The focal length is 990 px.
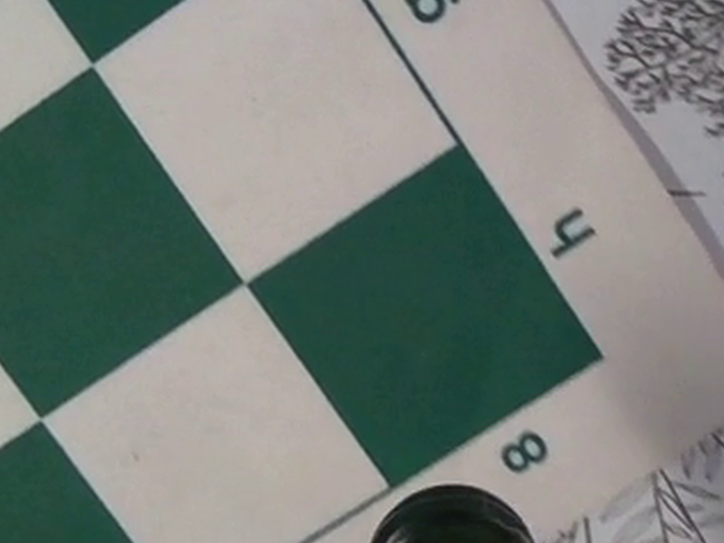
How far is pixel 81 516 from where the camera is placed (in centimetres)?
15.1

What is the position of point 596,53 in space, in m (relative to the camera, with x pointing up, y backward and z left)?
(0.031, -0.136, -0.033)

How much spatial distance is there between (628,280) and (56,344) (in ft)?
0.275

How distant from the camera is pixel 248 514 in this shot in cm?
14.9

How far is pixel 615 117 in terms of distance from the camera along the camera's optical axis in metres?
0.136

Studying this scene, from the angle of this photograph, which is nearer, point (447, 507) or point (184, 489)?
point (447, 507)

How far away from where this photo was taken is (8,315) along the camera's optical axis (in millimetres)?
148

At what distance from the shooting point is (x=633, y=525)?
0.145 m

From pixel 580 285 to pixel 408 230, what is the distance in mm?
26

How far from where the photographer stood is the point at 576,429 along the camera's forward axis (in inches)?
5.61

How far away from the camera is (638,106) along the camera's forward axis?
137 mm

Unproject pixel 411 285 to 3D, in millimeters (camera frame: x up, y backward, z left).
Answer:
(-2, -142, -7)

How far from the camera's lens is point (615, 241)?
138 mm

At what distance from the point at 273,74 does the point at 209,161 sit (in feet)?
0.050

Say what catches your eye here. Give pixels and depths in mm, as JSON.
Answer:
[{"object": "board", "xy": [53, 179], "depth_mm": 145}]

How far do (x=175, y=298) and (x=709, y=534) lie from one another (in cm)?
8.7

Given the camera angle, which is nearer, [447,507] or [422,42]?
[447,507]
